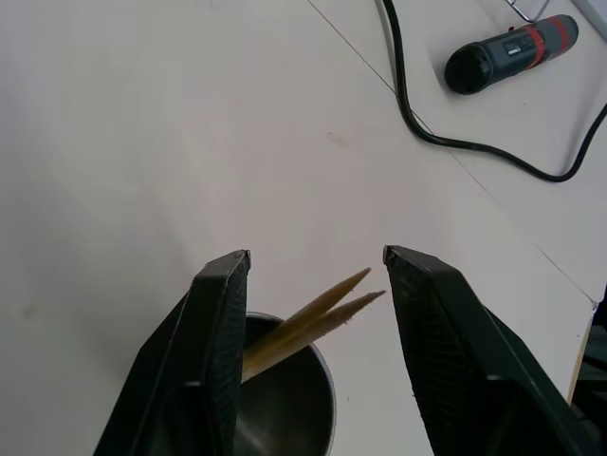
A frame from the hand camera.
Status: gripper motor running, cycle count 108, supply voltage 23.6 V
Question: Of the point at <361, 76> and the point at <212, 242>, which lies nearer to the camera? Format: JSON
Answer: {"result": "point at <212, 242>"}

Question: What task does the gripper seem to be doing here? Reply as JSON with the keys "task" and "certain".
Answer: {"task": "picking up pointed wooden sticks from a round container, or placing them in it", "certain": false}

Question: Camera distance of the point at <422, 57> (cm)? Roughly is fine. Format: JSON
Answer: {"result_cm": 29}

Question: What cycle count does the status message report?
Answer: 108 cycles

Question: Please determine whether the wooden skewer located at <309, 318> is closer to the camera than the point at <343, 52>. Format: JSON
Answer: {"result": true}

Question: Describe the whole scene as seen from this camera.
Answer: Two dark gripper fingers reach over a pale tabletop, with a dark round container holding pointed wooden sticks between them. Towards the top right, a black cable curves across the surface near a dark cylindrical device with red bands.

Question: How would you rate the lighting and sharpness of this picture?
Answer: The lighting is soft and rather dim, and the picture is slightly soft but clear enough to make out the main objects.

